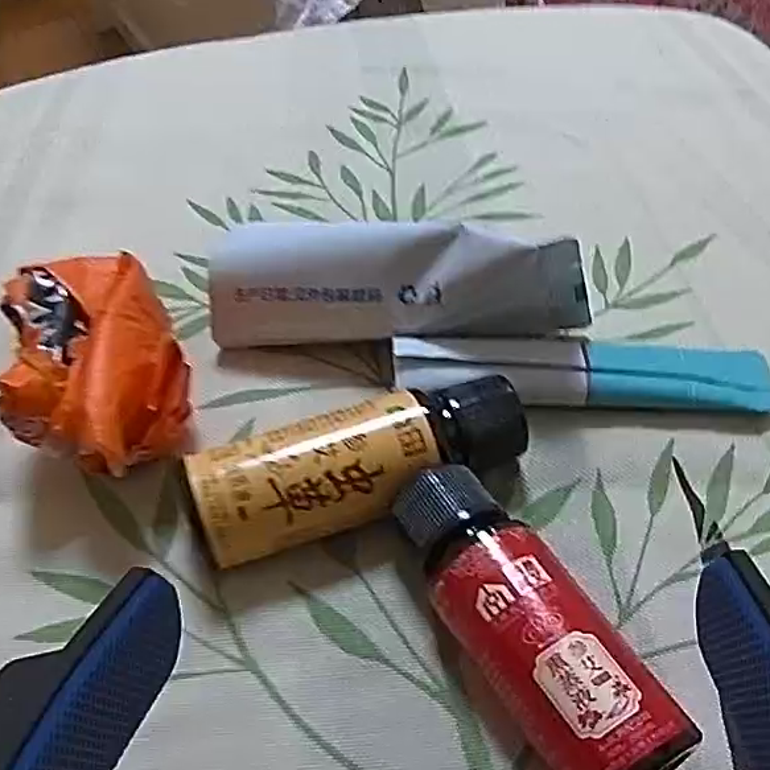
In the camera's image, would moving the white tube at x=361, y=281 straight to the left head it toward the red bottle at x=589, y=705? no
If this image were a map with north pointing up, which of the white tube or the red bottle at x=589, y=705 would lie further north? the white tube
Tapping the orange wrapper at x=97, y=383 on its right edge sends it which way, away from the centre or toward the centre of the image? away from the centre
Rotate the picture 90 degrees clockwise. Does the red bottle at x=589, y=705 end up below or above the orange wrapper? below
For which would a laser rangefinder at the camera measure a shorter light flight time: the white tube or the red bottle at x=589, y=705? the red bottle
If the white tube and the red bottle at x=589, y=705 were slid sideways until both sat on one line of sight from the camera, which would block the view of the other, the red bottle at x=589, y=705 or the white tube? the red bottle
